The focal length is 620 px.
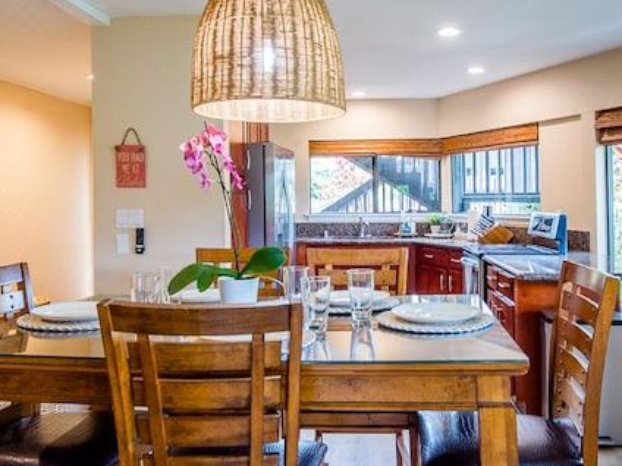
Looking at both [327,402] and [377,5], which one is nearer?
[327,402]

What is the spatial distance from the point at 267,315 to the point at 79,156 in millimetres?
5779

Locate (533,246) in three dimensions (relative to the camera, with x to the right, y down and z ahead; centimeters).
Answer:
(176, 12, 515)

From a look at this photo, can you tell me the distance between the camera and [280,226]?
14.9 feet

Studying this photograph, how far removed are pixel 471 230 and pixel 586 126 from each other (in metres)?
1.58

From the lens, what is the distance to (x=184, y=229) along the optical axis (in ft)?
11.8

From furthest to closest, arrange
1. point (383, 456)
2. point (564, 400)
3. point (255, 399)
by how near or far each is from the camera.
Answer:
1. point (383, 456)
2. point (564, 400)
3. point (255, 399)

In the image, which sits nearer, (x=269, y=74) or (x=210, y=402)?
(x=210, y=402)

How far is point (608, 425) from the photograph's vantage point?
3088mm

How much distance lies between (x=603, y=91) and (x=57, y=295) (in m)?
5.01

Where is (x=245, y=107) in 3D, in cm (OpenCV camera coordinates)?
(-22, -42, 210)

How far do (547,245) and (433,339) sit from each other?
3.57 meters

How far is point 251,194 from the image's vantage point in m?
4.09

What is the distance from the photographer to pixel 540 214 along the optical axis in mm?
5049

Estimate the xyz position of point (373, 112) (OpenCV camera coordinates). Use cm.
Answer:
(62, -122, 647)

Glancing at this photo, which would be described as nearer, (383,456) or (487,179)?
(383,456)

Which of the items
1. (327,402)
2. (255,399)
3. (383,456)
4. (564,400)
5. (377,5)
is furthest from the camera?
(377,5)

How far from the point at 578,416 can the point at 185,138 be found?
2.61 m

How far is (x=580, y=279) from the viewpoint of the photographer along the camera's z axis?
6.07ft

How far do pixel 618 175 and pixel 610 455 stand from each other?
235cm

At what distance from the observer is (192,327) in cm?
111

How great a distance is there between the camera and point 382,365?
137cm

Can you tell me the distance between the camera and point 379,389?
55.4 inches
